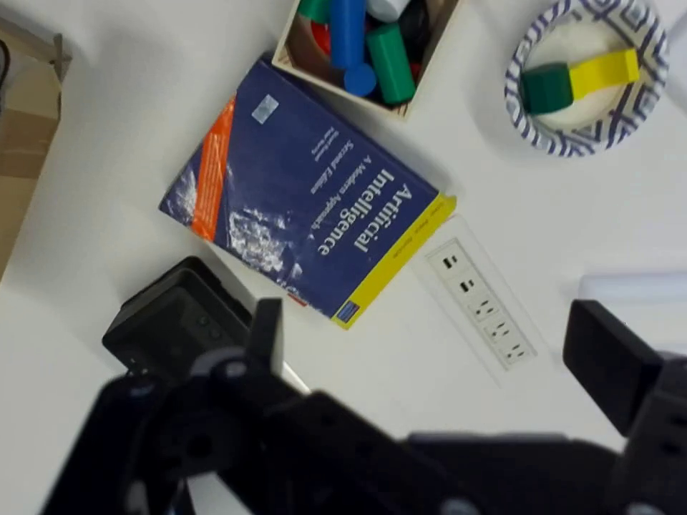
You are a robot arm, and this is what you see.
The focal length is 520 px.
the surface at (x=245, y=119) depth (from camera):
49.9 cm
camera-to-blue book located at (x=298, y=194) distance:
52.7 cm
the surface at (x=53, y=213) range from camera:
56.0 cm
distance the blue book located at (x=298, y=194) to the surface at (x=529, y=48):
25.4 cm
